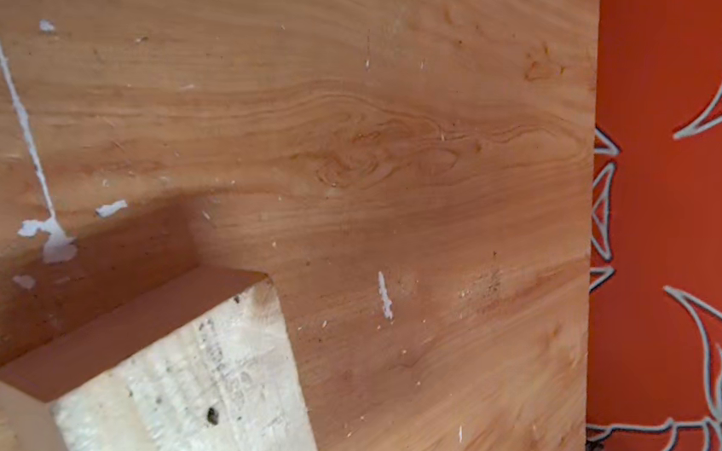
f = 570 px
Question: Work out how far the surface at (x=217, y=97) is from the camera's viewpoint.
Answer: 9.1 in or so.

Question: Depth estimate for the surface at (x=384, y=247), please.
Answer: Estimated at 12.5 in.

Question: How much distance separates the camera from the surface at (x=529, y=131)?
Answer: 18.4 in from the camera.

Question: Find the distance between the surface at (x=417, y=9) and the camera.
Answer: That's 13.2 in.

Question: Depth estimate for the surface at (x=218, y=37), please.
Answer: Somewhere near 9.2 in.

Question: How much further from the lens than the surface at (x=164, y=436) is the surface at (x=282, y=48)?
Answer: Approximately 3.5 in.

